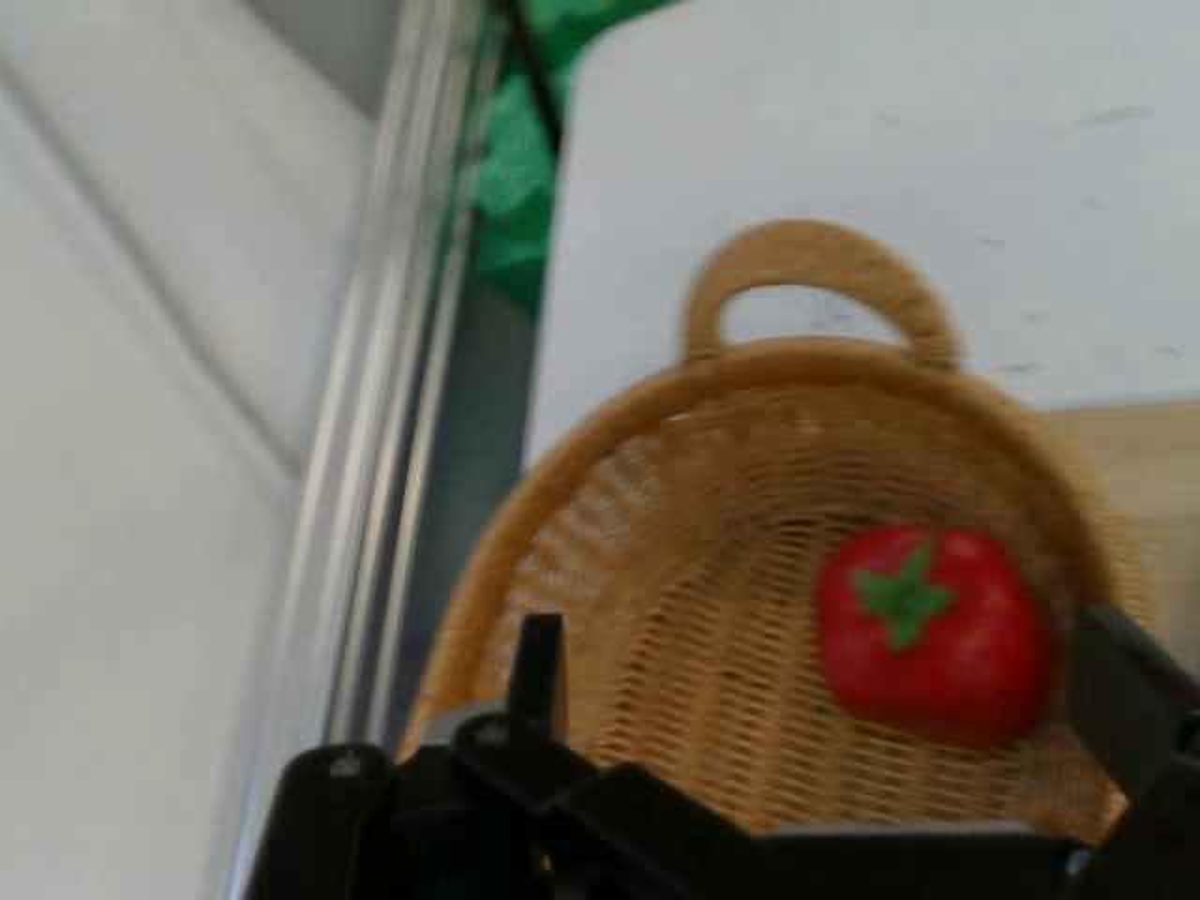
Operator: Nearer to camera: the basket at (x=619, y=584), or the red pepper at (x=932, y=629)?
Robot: the red pepper
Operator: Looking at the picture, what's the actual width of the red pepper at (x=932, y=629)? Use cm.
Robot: ~7.9 cm
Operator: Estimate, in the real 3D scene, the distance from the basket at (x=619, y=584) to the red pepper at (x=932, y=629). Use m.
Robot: ~0.165 m
